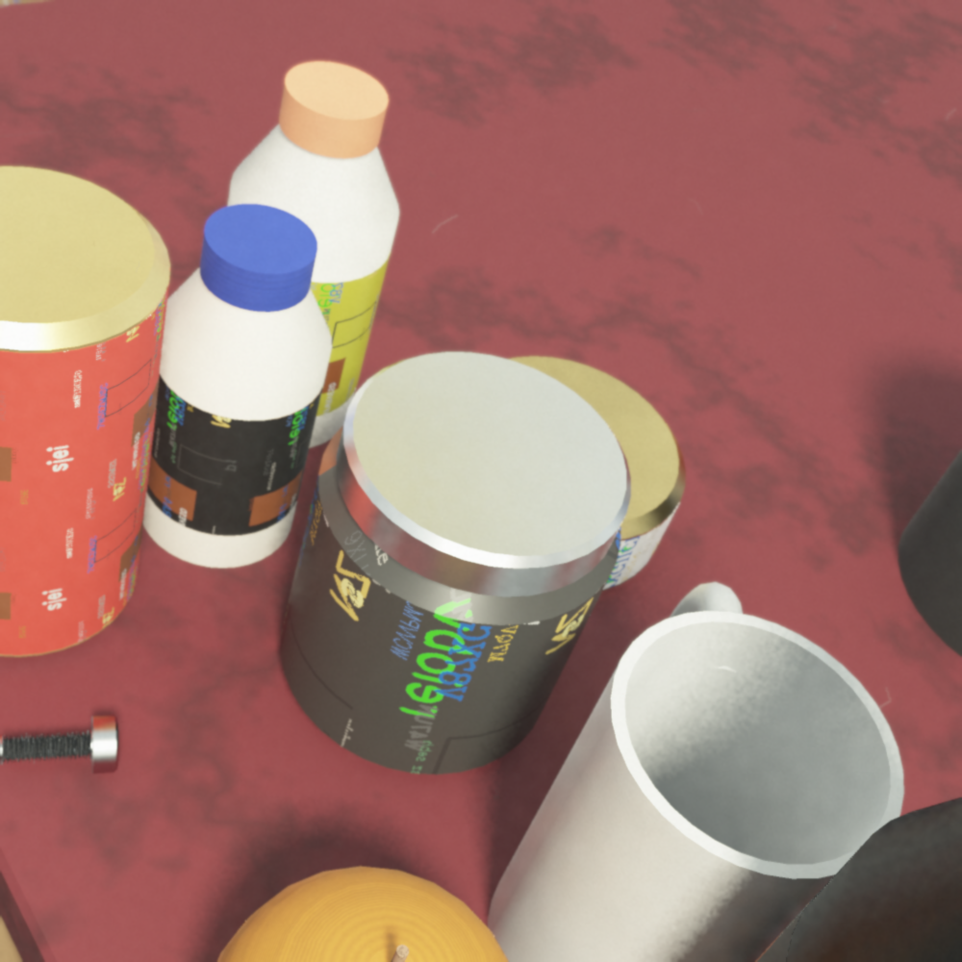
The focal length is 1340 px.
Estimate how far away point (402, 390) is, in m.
0.345
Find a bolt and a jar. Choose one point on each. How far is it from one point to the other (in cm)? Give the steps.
Bolt: pixel (68, 746), depth ~ 34.8 cm
Jar: pixel (451, 560), depth ~ 31.5 cm
Difference in the image plane ~ 11.2 cm
Depth difference = 34.8 - 31.5 = 3.3 cm
Distance = sqrt(difference in the image plane**2 + depth difference**2) = sqrt(11.2**2 + 3.3**2) = 11.7 cm
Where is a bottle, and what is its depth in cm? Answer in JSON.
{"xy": [238, 391], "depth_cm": 36.0}
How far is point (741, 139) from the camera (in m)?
0.685
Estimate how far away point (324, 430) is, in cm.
45.6
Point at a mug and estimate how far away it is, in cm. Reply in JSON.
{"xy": [726, 767], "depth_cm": 34.1}
